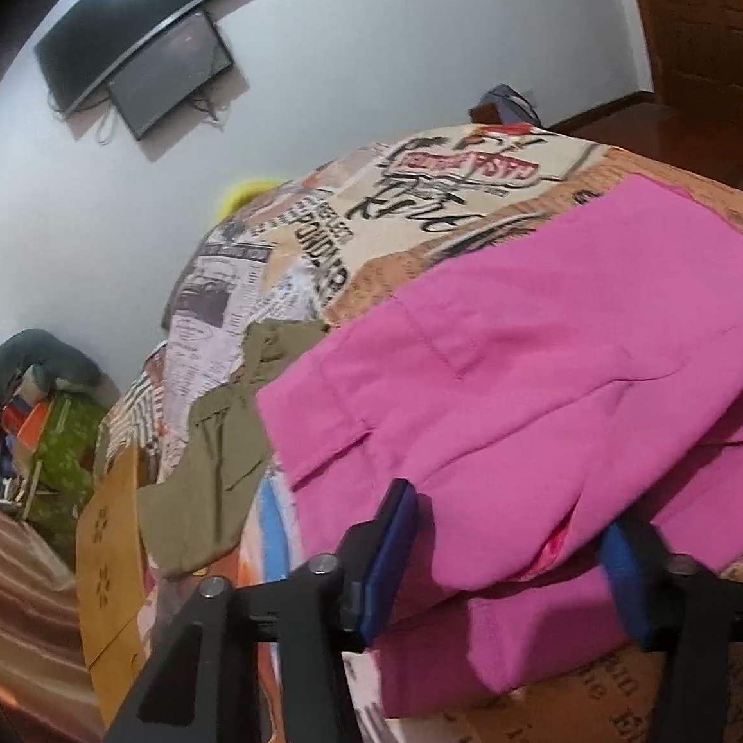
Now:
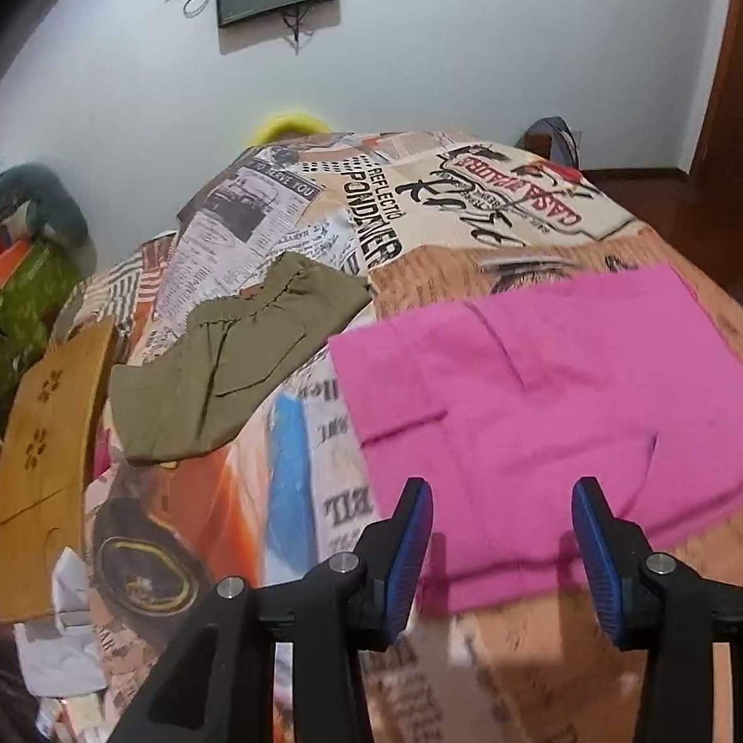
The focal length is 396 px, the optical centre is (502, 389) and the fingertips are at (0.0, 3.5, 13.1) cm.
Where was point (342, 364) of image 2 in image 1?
[267, 410]
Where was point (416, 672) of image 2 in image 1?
out of view
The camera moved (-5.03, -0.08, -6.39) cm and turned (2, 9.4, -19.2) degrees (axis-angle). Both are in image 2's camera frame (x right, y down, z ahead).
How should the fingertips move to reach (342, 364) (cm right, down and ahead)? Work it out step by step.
Match in image 1: (267, 410)
Lens distortion: too large to triangulate
Depth by eye ≈ 23.1 cm
Right of the camera ≈ -9.9 cm
Down from the camera ≈ -1.5 cm
Offset = (right, down, depth) - fingertips = (-9.9, -1.5, 23.1) - (0.0, 3.5, 13.1) = (-9.9, -5.0, 10.0) cm
Is that point where the fingertips would close? no
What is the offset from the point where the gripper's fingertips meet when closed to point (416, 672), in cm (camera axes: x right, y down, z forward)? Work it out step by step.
Match in image 1: out of view, so can't triangulate
Depth by eye ≈ 13.5 cm
Right of the camera ≈ -3.7 cm
Down from the camera ≈ 12.1 cm
Offset = (right, down, depth) - fingertips = (-3.7, 12.1, 13.5) - (0.0, 3.5, 13.1) = (-3.7, 8.6, 0.4) cm
Is that point where the fingertips would close? no
